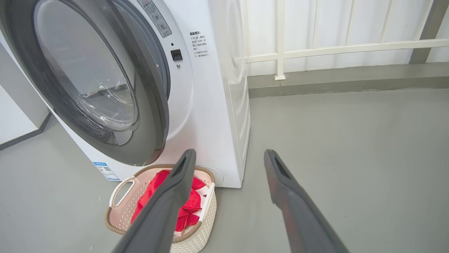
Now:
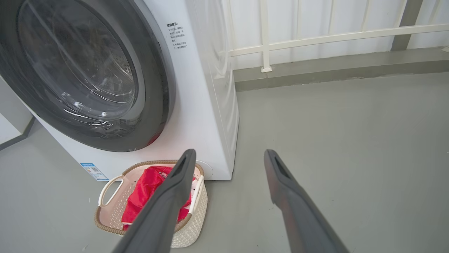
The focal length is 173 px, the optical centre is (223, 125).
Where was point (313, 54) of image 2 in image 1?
[328, 64]
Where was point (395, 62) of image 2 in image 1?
[414, 75]
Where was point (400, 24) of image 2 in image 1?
[421, 37]
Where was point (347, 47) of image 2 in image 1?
[364, 59]
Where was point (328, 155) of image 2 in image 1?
[342, 169]
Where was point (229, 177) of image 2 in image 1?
[239, 186]
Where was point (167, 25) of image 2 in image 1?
[190, 33]
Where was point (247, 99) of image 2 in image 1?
[259, 106]
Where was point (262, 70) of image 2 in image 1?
[275, 78]
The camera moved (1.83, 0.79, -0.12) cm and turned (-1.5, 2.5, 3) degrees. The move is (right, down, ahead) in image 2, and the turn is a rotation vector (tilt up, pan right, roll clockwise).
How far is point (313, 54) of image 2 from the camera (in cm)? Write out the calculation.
Same point in image 1: (328, 64)
Lens distortion: small
With the camera's turn undone = (328, 64) rotated by (1.5, -2.5, -3) degrees = (316, 55)
Disparity in x = 316 - 313 = 3 px, too small to triangulate
Estimated depth ≈ 122.8 cm
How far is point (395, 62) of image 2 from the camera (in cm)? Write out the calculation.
Same point in image 1: (414, 75)
Lens distortion: too large to triangulate
Estimated depth ≈ 95.6 cm
